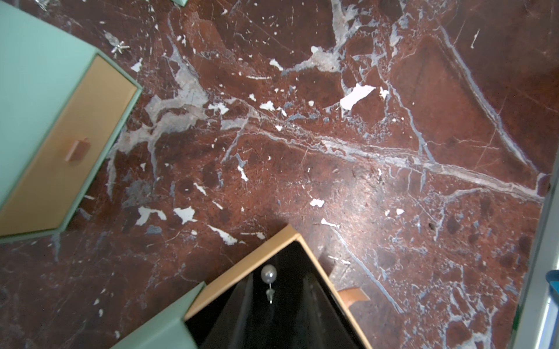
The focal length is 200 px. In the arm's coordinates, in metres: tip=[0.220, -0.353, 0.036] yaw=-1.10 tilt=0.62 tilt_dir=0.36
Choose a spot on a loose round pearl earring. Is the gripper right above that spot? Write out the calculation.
Loose round pearl earring: at (268, 277)
Where the gripper would land: (278, 282)
Gap right in the image: about -0.004 m
Gap up in the image: about 0.003 m
Image right, in the arm's axes = (cos(yaw), sin(yaw)) = (cos(-1.10), sin(-1.10)) = (0.454, -0.891)
Image up, in the arm's axes = (-sin(yaw), cos(yaw)) = (0.891, 0.454)
Move = gap right * image right + gap up * image up = -0.004 * (0.454, -0.891) + 0.003 * (0.891, 0.454) = (0.001, 0.005) m
New position = tip + move = (0.220, -0.353) + (0.001, 0.005) = (0.221, -0.348) m
Distance to move = sqrt(0.001^2 + 0.005^2) = 0.005 m
Lined up (within 0.02 m)? 0.005 < 0.02, so yes
